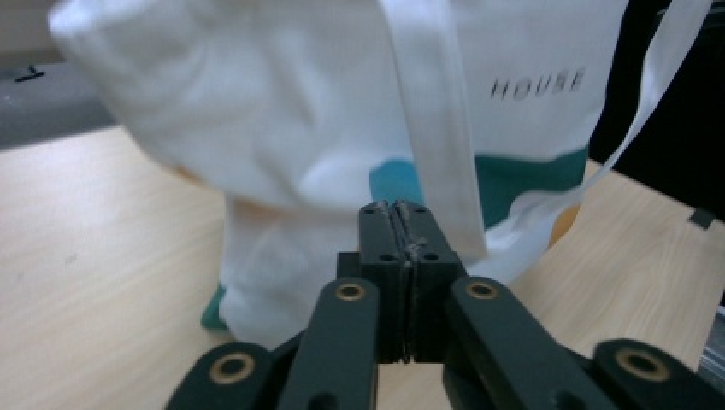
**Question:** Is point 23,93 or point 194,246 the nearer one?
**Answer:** Point 194,246

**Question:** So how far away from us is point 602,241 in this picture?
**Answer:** About 39.3 cm

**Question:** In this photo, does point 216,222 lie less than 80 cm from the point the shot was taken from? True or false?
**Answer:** True

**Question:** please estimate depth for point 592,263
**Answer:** About 36.5 cm

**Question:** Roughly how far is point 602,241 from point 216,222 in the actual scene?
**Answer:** About 39.6 cm

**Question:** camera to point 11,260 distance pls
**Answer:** About 28.8 cm

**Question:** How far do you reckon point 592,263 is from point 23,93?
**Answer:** About 251.6 cm

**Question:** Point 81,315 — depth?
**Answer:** About 26.1 cm

